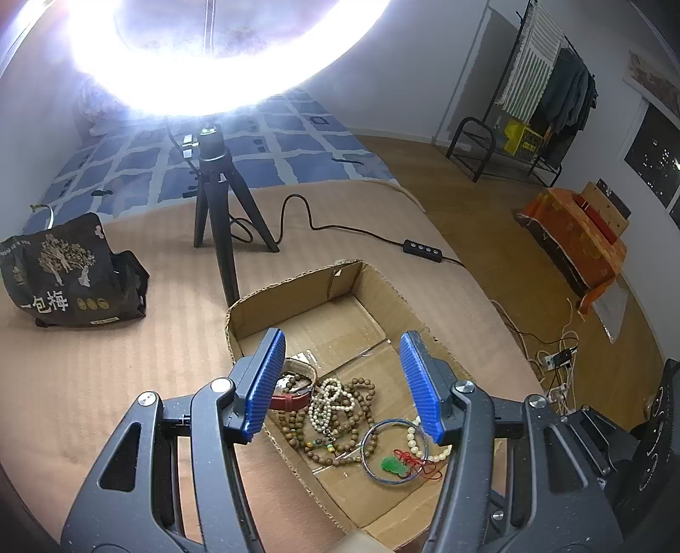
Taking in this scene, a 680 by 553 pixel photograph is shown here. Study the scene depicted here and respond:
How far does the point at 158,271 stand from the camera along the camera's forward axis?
0.296 metres

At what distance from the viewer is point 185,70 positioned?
0.421 feet

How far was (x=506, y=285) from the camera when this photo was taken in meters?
0.937

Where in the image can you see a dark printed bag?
(68,277)

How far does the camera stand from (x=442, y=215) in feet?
3.786

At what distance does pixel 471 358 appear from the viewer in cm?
31.0

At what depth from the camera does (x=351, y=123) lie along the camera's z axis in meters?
1.521

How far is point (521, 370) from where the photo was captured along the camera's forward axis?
31.3 cm

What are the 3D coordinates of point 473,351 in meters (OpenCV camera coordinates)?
(0.184, 0.115, 0.318)

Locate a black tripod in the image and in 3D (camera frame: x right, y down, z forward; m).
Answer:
(215, 213), at (-0.123, -0.054, 0.231)

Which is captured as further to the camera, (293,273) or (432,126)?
(432,126)

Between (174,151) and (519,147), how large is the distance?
2.139m

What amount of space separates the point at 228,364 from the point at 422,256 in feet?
1.079

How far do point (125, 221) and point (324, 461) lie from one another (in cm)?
46.2

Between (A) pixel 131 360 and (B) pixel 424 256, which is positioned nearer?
(A) pixel 131 360

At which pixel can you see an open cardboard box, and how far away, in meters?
[298,285], 0.268 meters

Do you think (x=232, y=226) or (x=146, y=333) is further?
(x=232, y=226)

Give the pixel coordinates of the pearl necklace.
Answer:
(327, 404)

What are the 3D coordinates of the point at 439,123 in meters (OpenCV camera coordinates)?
(0.768, -1.132, 1.718)

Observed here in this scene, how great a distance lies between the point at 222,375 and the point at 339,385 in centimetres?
12.3

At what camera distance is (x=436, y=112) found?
162.0cm
